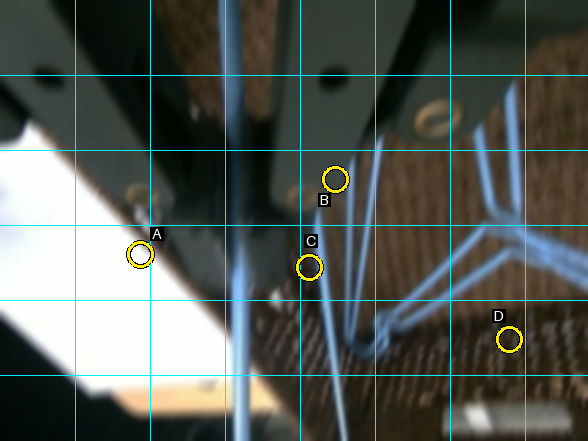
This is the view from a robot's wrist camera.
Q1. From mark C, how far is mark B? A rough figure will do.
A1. 285 mm

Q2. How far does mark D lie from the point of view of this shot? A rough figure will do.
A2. 326 mm

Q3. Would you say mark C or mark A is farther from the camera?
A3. mark A

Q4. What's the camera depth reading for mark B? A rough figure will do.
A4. 74 mm

